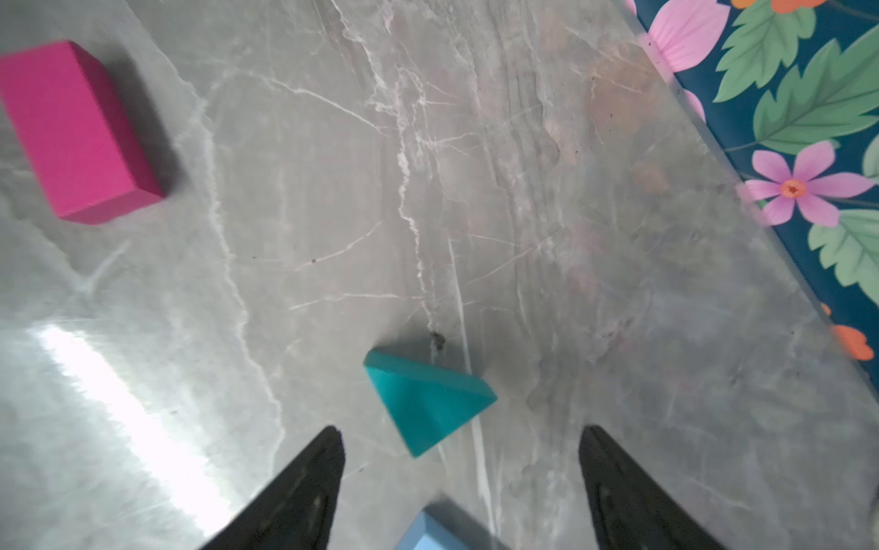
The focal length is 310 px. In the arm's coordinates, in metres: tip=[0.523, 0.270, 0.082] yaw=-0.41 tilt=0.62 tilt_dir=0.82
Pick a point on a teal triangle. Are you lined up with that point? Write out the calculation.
Teal triangle: at (431, 398)
Spot straight below the gripper: (438, 414)
Gap right in the image ≈ -0.003 m
Gap up in the image ≈ 0.006 m
Image right, in the arm's axes = (cos(yaw), sin(yaw)) = (cos(-0.41), sin(-0.41)) = (0.917, -0.399)
Image up, in the arm's axes = (-sin(yaw), cos(yaw)) = (0.399, 0.917)
Move = gap right * image right + gap up * image up = -0.003 * (0.917, -0.399) + 0.006 * (0.399, 0.917) = (0.000, 0.007) m
Goal = tip + move = (0.523, 0.270) + (0.000, 0.007) = (0.523, 0.277) m
Length of the move = sqrt(0.000^2 + 0.007^2) = 0.007 m
Lined up (within 0.02 m)? 0.007 < 0.02, so yes
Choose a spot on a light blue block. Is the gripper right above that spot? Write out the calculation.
Light blue block: at (422, 528)
Spot straight below the gripper: (438, 414)
Gap right in the image ≈ -0.002 m
Gap up in the image ≈ -0.052 m
Image right, in the arm's axes = (cos(yaw), sin(yaw)) = (cos(-0.41), sin(-0.41)) = (0.917, -0.399)
Image up, in the arm's axes = (-sin(yaw), cos(yaw)) = (0.399, 0.917)
Move = gap right * image right + gap up * image up = -0.002 * (0.917, -0.399) + (-0.052) * (0.399, 0.917) = (-0.023, -0.047) m
Goal = tip + move = (0.523, 0.270) + (-0.023, -0.047) = (0.500, 0.223) m
Length of the move = sqrt((-0.023)^2 + (-0.047)^2) = 0.052 m
Lined up (within 0.02 m)? 0.052 >= 0.02, so no
